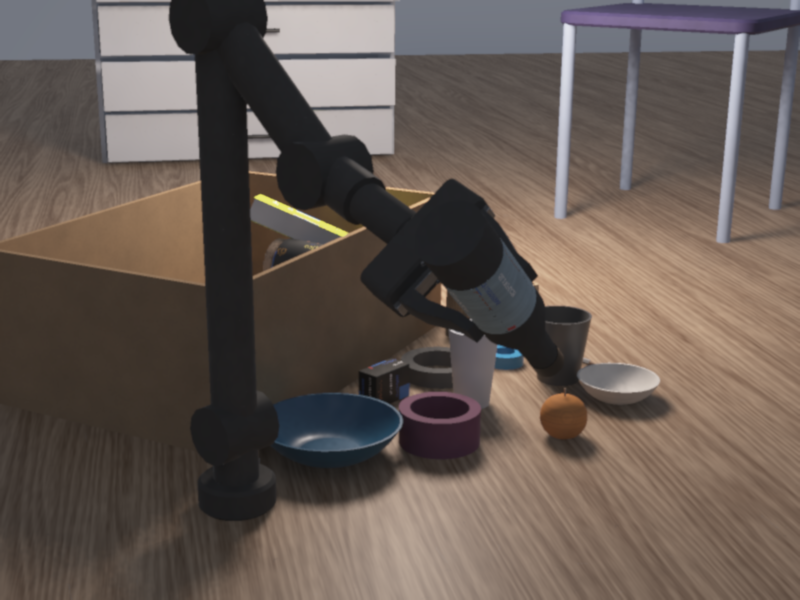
Q1. Do you think pixel (564,33) or the bowl at (334,428) is closer to the camera?
(1) the bowl at (334,428) (2) pixel (564,33)
A1. 1

Q2. 0.9 metres — is pixel (55,326) closer than that to the camera?
(1) No (2) Yes
A2. 1

Q3. What distance is the box at (385,381) from the camera at?
(1) 2.9 metres (2) 1.6 metres (3) 5.2 metres
A3. 2

Q4. The bowl at (334,428) to the bottle at (487,282), how far?
(1) 0.4 metres (2) 0.2 metres (3) 1.1 metres (4) 0.6 metres
A4. 4

Q5. So is the bottle at (487,282) further from the camera than 0.48 metres, would you say?
(1) No (2) Yes
A5. 2

Q6. Checking: how far is pixel (477,315) from my camera right now?
(1) 0.6 metres (2) 1.0 metres
A6. 2

Q7. What distance is pixel (292,398) from the camera at?
(1) 1.5 metres (2) 2.6 metres
A7. 1

